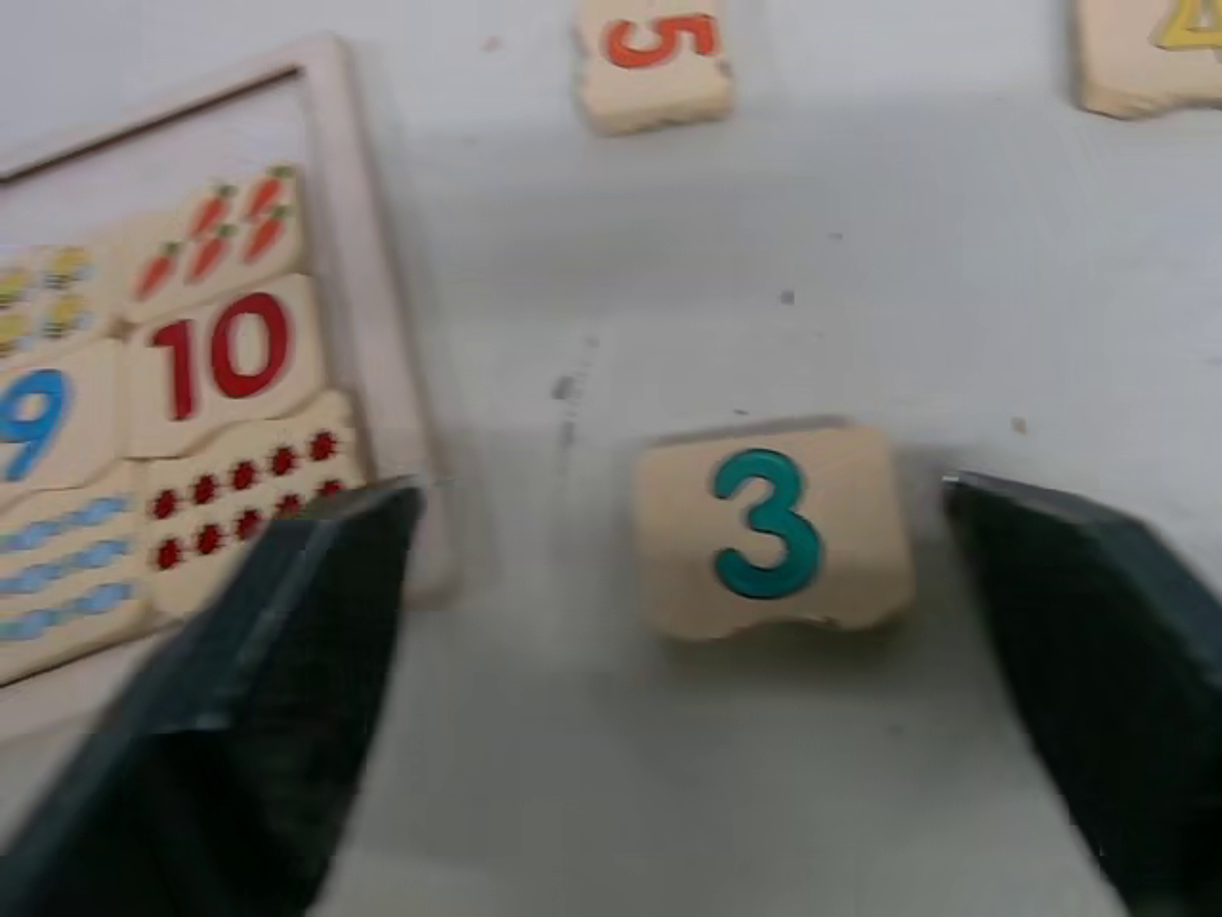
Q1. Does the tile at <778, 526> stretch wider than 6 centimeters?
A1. No.

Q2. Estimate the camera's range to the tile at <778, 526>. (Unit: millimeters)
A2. About 100 millimeters.

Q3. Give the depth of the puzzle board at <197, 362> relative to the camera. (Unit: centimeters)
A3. About 12.7 centimeters.

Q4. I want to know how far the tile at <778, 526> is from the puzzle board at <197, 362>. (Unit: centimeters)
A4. About 10.1 centimeters.

